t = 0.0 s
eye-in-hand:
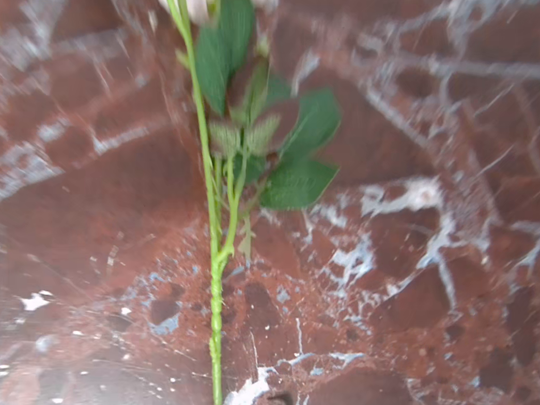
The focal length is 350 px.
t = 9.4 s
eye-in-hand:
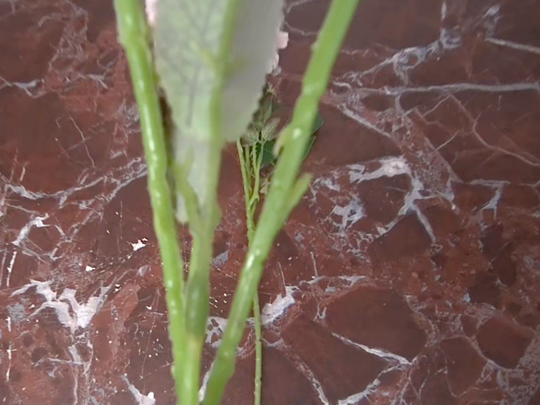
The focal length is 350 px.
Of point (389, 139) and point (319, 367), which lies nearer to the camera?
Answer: point (319, 367)
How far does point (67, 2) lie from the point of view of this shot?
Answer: roughly 39.3 cm
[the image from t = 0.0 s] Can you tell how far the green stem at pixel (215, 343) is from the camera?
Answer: roughly 19.9 cm
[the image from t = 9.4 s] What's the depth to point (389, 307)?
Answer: roughly 30.6 cm
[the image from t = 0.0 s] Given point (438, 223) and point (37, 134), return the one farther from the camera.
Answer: point (438, 223)
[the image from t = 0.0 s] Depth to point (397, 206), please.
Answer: roughly 23.7 cm
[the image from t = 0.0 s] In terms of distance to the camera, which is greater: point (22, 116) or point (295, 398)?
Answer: point (295, 398)
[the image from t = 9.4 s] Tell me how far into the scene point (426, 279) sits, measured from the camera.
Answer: roughly 31.6 cm
